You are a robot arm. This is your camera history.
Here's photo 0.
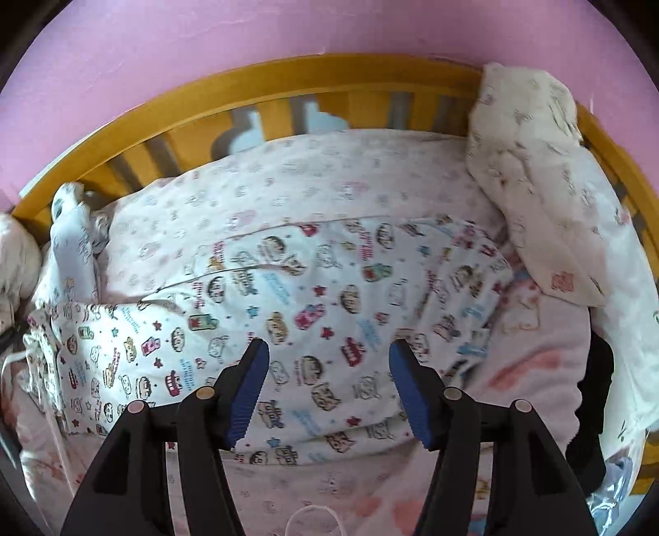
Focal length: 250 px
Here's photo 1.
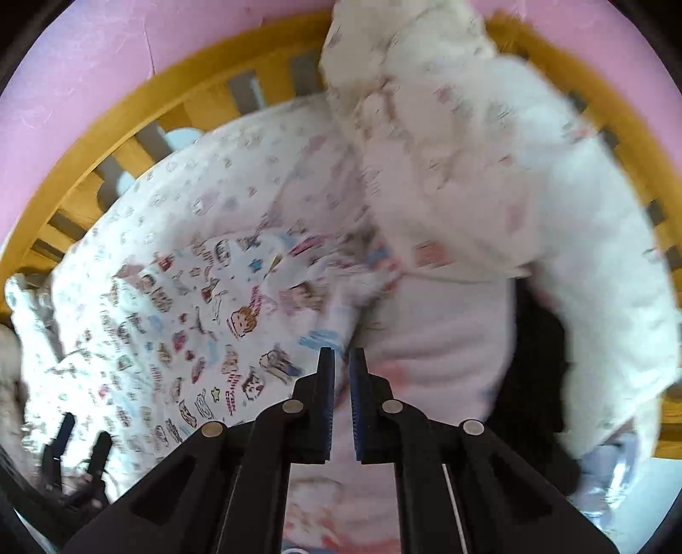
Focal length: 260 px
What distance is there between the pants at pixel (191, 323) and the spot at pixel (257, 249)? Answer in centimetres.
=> 12.6
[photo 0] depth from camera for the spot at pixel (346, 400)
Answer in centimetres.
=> 23.5
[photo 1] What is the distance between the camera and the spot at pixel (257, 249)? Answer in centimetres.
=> 29.9
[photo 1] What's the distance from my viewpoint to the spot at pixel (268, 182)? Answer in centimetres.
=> 31.8
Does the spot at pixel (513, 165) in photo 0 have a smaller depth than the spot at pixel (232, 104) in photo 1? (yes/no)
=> yes
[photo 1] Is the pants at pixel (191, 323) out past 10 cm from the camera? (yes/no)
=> yes
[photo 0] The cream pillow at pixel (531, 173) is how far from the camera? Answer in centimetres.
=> 24.2
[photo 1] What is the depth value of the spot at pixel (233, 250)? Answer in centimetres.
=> 30.2
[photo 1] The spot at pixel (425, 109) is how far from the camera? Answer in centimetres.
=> 21.6
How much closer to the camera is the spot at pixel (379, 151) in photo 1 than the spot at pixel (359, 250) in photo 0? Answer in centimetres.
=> 4.1
